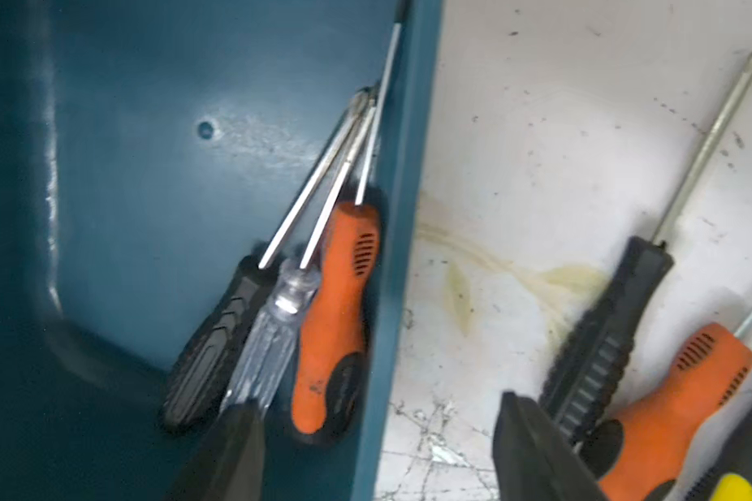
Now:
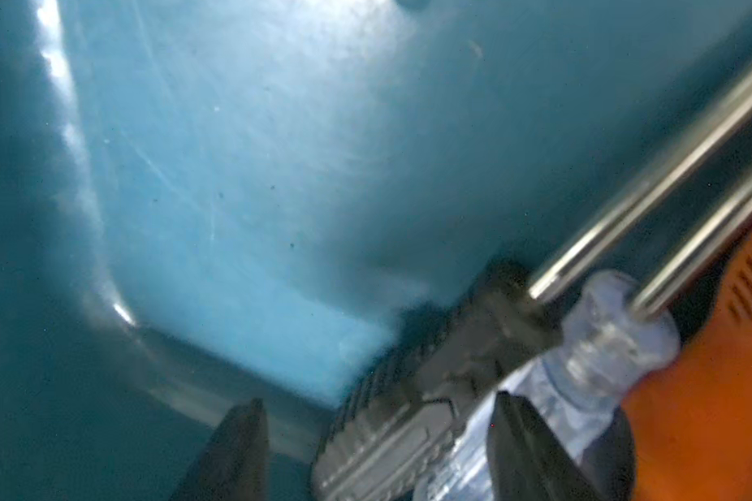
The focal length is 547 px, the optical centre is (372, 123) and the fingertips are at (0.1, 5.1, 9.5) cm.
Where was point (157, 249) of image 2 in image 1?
[85, 276]
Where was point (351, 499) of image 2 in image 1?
[178, 410]
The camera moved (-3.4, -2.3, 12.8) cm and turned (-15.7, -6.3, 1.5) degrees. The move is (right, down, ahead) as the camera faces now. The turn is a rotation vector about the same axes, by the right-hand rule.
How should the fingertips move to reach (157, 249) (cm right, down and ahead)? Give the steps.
In image 1: (85, 276)
Lens distortion: small, but non-square pixels can throw off triangulation
Depth ≈ 12.1 cm
Right of the camera ≈ -4.8 cm
Down from the camera ≈ 2.6 cm
From the fingertips = (right, down, depth) - fingertips = (-4.8, 2.6, 12.1) - (0.1, 5.1, 9.5) = (-4.9, -2.5, 2.6) cm
Between the fingers? no
